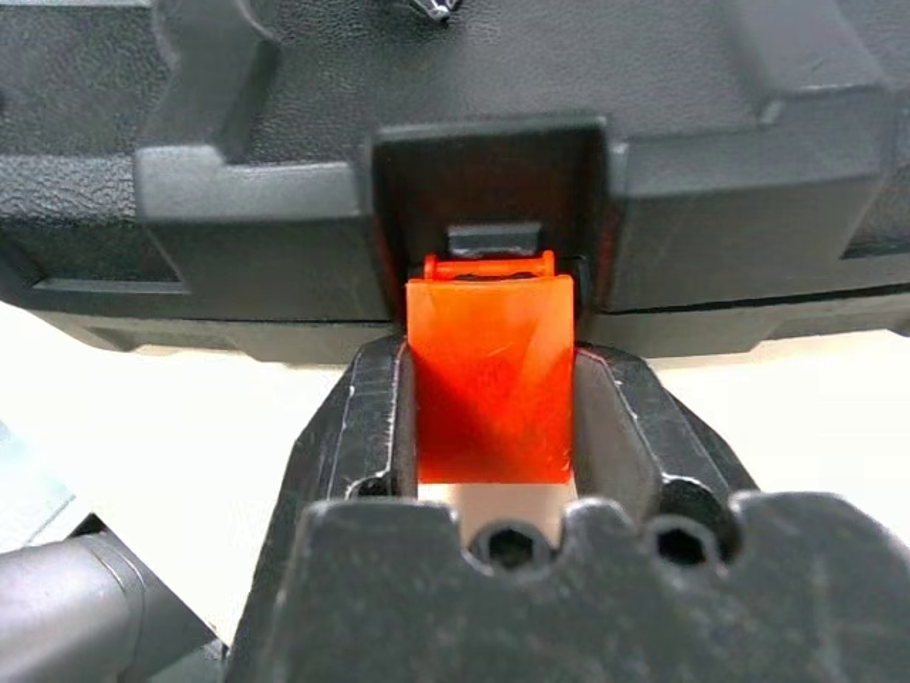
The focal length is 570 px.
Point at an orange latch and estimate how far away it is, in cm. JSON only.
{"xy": [491, 323], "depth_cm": 8.8}
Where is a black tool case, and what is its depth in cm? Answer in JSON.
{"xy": [235, 174], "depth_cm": 7.5}
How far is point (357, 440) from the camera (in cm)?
6.6
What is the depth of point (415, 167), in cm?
8.0
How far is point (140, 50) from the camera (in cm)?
9.4
